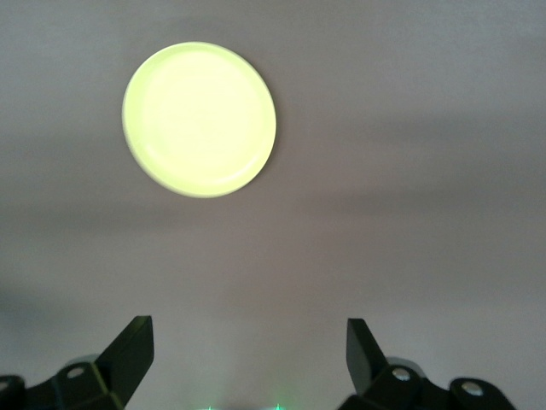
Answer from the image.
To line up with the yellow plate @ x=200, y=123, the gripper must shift left.
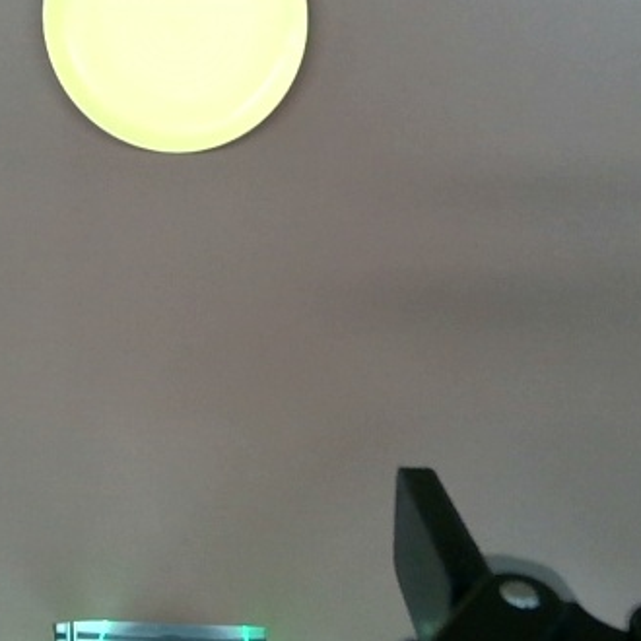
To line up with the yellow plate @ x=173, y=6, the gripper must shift left.
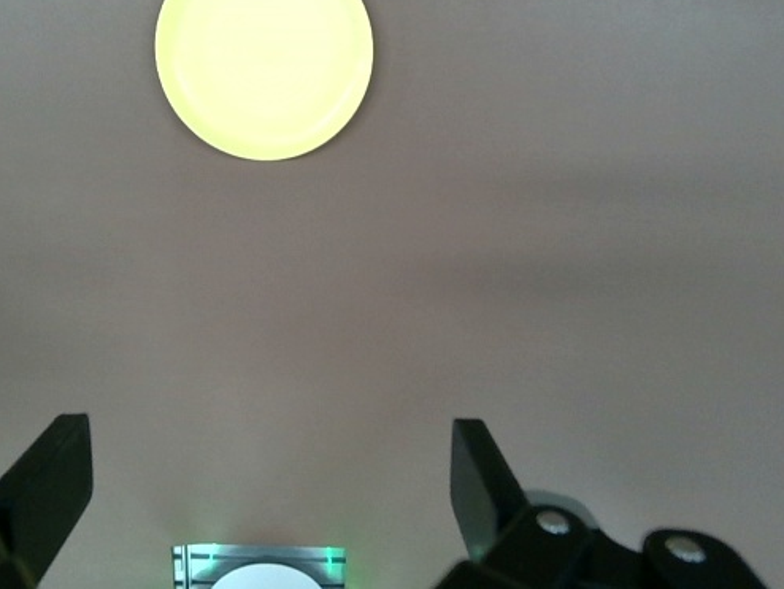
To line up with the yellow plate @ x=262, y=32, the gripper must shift left.
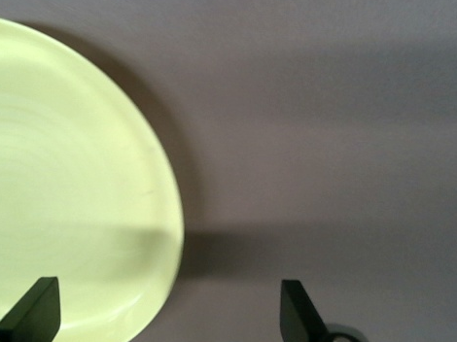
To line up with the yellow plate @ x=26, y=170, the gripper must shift left.
